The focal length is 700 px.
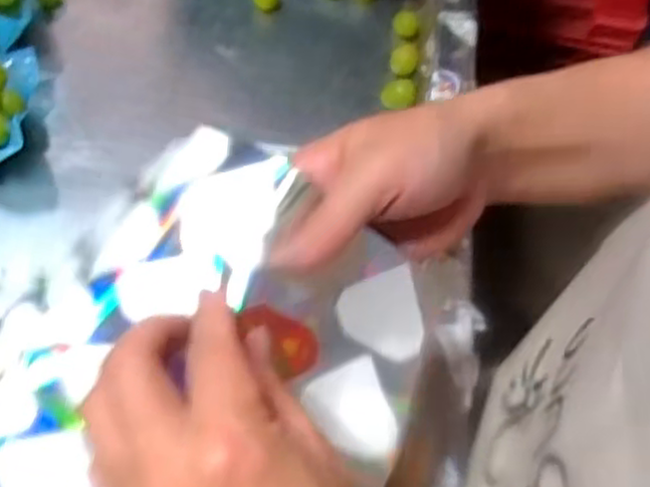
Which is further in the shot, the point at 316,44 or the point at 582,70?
the point at 316,44

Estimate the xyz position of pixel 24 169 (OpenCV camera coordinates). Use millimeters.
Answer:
(-255, -62, 562)

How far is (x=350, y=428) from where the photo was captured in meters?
0.293

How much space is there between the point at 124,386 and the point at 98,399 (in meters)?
0.010

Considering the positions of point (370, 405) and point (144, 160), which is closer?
point (370, 405)

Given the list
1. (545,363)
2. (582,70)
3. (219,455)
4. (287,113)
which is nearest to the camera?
(219,455)

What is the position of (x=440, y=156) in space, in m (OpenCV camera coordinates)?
(0.043, -0.033, 0.274)

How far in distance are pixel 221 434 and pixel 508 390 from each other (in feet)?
0.558

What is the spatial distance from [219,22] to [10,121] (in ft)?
0.760

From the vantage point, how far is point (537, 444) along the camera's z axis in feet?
0.828

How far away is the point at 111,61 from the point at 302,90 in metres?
0.176

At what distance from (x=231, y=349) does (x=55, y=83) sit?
482 millimetres

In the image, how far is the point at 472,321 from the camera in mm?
448

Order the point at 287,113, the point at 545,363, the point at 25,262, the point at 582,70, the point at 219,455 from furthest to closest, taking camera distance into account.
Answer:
the point at 287,113 > the point at 25,262 > the point at 582,70 > the point at 545,363 > the point at 219,455

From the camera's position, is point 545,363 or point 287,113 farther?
point 287,113

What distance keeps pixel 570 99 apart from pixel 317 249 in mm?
138

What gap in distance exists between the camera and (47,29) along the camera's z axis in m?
0.635

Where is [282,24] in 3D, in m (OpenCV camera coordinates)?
(-0.043, -0.211, 0.672)

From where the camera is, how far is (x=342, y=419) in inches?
11.49

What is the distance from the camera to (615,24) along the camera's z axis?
1.284 meters

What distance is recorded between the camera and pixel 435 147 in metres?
0.274

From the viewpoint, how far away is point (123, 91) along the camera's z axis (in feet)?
1.973

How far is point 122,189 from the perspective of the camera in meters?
0.579
